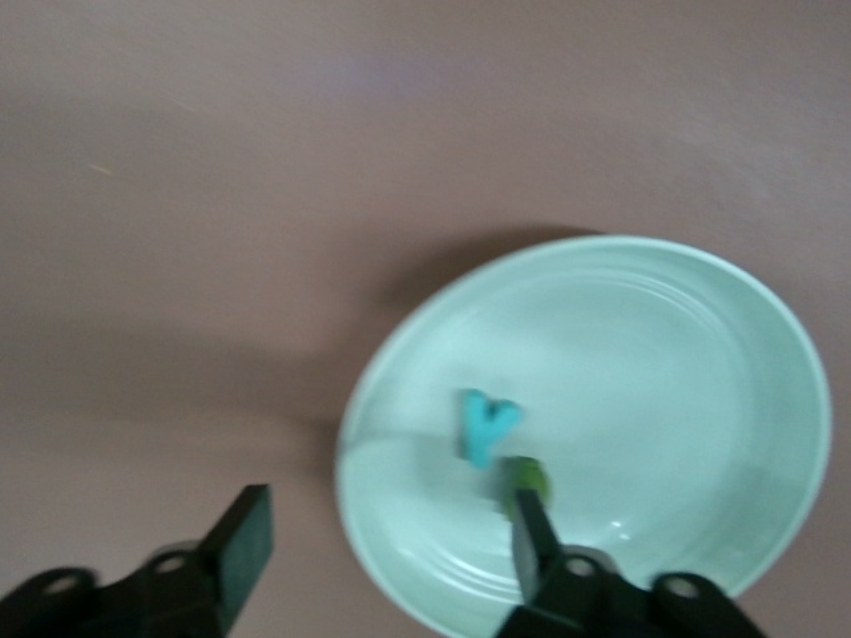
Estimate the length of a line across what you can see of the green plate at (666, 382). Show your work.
Actual span ≈ 19.3 cm
Edges: (338, 469), (826, 388)
Span in pixels = sqrt((826 - 338)^2 + (469 - 388)^2) = 495 px
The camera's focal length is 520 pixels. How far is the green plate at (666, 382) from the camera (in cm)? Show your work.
Distance from the camera = focal length * actual span / span in pixels = 520 * 19.3 / 495 = 20.3 cm
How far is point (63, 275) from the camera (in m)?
0.198
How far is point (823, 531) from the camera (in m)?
0.256
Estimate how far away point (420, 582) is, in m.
0.233
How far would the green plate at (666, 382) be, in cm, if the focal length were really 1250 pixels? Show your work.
Distance from the camera = focal length * actual span / span in pixels = 1250 * 19.3 / 495 = 48.7 cm
